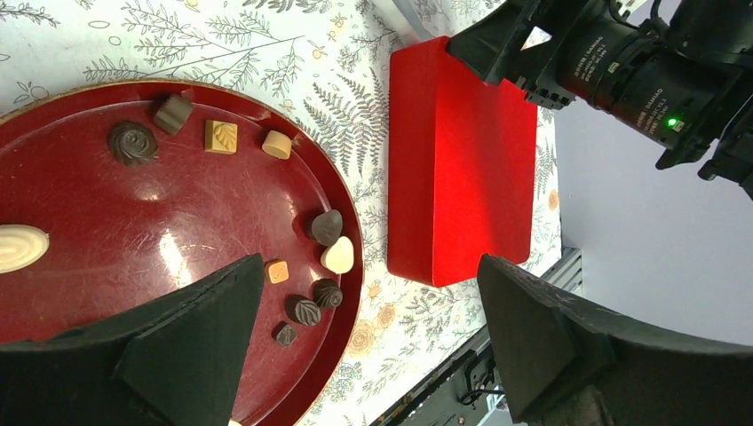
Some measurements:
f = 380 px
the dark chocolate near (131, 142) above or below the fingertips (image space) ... above
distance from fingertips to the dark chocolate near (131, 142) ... 19.4 cm
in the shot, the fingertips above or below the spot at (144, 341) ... above
